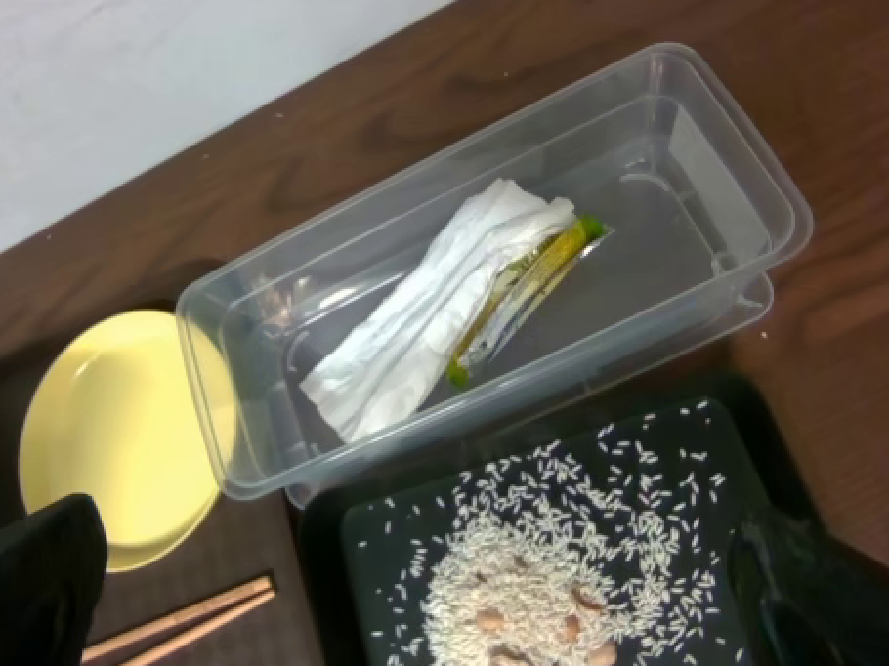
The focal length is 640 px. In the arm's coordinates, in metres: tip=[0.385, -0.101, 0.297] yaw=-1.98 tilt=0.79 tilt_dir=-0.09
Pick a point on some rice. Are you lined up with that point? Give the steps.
Rice: pixel (542, 579)
Spot straight below the gripper: (567, 536)
Error right in the picture ≈ -0.016 m
Error up in the picture ≈ -0.024 m
Picture right, in the arm's axes = (cos(yaw), sin(yaw)) = (cos(-1.98), sin(-1.98)) = (-0.398, -0.917)
Picture up, in the arm's axes = (-sin(yaw), cos(yaw)) = (0.917, -0.398)
Move = error right × picture right + error up × picture up = -0.016 × (-0.398, -0.917) + (-0.024) × (0.917, -0.398) = (-0.016, 0.024) m
New position = tip + move = (0.385, -0.101) + (-0.016, 0.024) = (0.369, -0.077) m
Distance to move = √((-0.016)² + 0.024²) = 0.029 m
Lined up (within 0.02 m)? 0.029 ≥ 0.02, so no
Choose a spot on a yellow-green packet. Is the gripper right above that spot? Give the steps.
Yellow-green packet: pixel (528, 291)
Spot straight below the gripper: (567, 536)
Error right in the picture ≈ -0.012 m
Error up in the picture ≈ 0.142 m
Picture right, in the arm's axes = (cos(yaw), sin(yaw)) = (cos(-1.98), sin(-1.98)) = (-0.398, -0.917)
Picture up, in the arm's axes = (-sin(yaw), cos(yaw)) = (0.917, -0.398)
Move = error right × picture right + error up × picture up = -0.012 × (-0.398, -0.917) + 0.142 × (0.917, -0.398) = (0.135, -0.046) m
New position = tip + move = (0.385, -0.101) + (0.135, -0.046) = (0.520, -0.147) m
Distance to move = √(0.135² + (-0.046)²) = 0.143 m
Lined up (within 0.02 m)? 0.143 ≥ 0.02, so no
